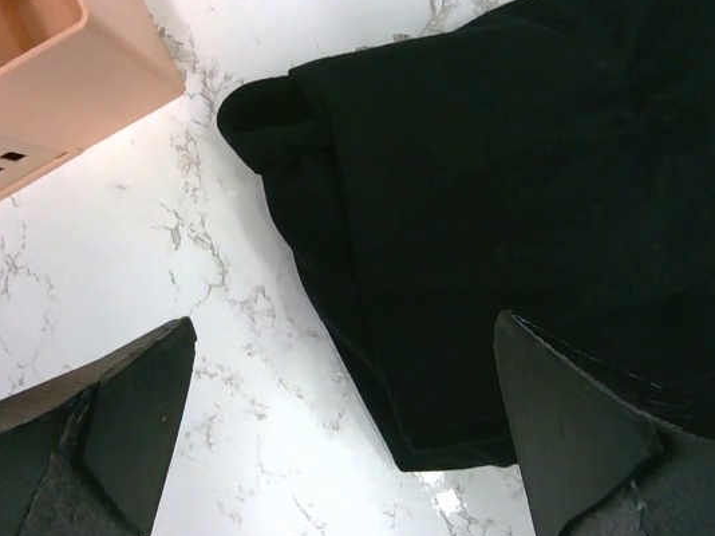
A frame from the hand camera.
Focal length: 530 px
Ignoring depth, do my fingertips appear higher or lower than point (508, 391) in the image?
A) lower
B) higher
B)
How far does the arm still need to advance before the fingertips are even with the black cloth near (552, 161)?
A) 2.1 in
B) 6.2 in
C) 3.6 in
C)
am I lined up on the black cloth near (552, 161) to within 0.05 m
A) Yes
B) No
B)
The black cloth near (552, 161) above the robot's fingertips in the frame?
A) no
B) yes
B)
